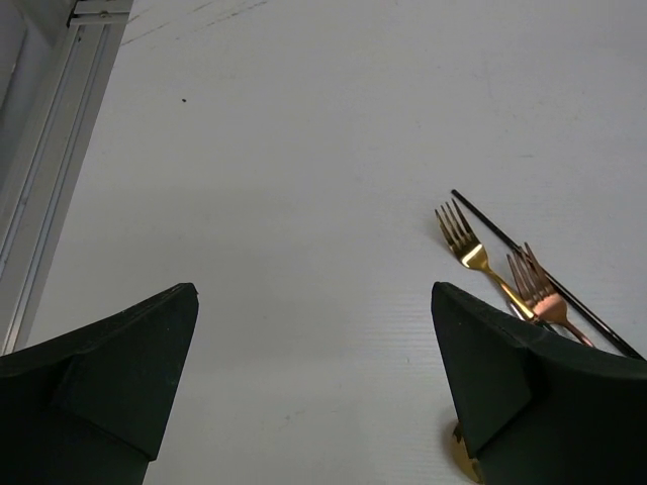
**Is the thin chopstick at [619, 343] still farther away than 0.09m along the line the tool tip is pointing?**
no

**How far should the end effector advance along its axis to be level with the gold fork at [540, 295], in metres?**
0.073m

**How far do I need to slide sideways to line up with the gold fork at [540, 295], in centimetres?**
right: 16.4cm

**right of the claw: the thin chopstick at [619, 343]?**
yes

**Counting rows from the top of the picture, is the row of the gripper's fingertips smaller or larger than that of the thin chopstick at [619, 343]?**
smaller

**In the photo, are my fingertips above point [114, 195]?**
no

